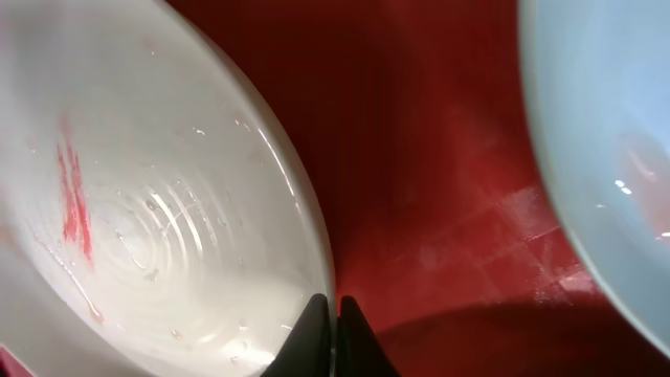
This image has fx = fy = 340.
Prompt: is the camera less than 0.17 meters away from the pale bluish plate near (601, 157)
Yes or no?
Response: Yes.

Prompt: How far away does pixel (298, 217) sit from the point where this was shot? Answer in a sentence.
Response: I'd say 0.097 meters.

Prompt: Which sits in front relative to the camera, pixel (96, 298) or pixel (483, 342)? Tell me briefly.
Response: Pixel (483, 342), by the look of it.

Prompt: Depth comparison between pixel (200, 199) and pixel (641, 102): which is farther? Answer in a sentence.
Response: Pixel (200, 199) is deeper.

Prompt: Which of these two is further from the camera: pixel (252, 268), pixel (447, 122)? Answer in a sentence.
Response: It would be pixel (252, 268).

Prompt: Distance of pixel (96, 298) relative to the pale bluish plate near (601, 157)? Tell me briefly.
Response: Straight line: 0.181 meters.

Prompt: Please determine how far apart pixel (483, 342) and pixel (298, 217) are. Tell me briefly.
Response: Around 0.063 meters.

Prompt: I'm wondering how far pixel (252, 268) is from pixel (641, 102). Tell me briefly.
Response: approx 0.104 meters

